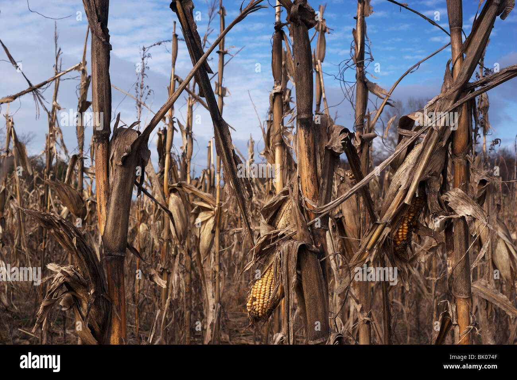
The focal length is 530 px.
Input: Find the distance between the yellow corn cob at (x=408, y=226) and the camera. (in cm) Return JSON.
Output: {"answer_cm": 81}
